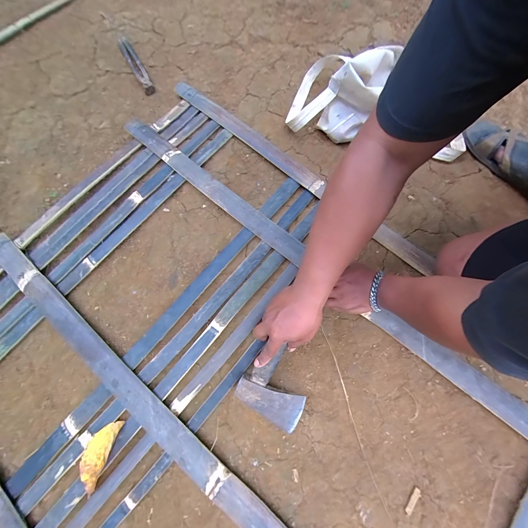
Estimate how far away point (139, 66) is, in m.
0.666
